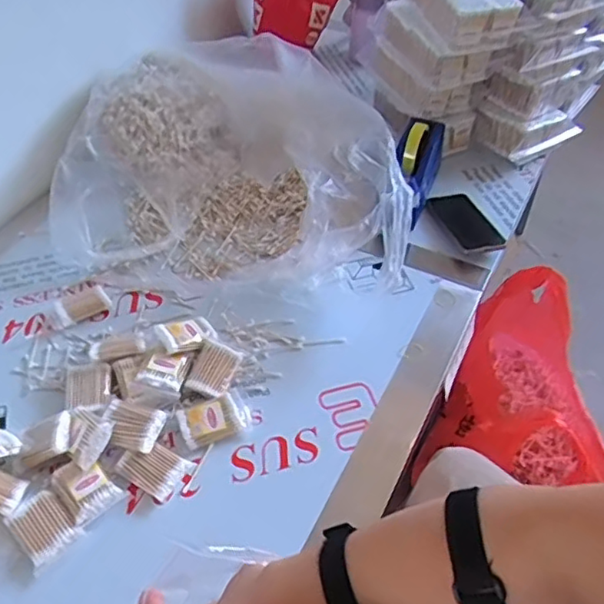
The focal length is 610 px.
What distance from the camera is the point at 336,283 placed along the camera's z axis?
900 mm

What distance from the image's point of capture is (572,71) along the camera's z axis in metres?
1.049

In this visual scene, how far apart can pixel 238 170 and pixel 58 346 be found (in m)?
0.442

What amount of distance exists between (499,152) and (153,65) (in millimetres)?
656

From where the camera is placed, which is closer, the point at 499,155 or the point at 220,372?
the point at 220,372

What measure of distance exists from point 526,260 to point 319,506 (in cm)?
111.9

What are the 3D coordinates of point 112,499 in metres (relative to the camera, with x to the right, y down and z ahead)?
(-0.215, 0.224, 0.690)

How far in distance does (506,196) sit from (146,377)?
2.269ft

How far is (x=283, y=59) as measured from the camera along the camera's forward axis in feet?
3.488

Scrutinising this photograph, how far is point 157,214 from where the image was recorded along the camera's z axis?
1008 mm

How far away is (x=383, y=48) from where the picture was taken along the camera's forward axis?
44.78 inches

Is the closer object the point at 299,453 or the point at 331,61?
the point at 299,453

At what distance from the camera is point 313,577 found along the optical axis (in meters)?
0.407

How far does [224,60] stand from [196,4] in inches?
16.76

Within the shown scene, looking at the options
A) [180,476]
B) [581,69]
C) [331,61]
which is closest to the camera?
[180,476]

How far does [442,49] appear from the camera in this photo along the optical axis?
3.141 feet

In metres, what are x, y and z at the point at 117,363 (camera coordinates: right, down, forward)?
(-0.245, 0.082, 0.804)

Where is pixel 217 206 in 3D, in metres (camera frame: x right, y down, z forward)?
(-0.145, -0.163, 1.035)

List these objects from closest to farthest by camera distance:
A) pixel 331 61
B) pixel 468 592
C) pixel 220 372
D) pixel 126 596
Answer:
pixel 468 592, pixel 126 596, pixel 220 372, pixel 331 61

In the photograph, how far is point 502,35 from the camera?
36.36 inches

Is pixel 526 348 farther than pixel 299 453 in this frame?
Yes

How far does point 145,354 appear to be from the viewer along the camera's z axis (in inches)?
31.65

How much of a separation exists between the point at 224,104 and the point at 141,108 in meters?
0.145
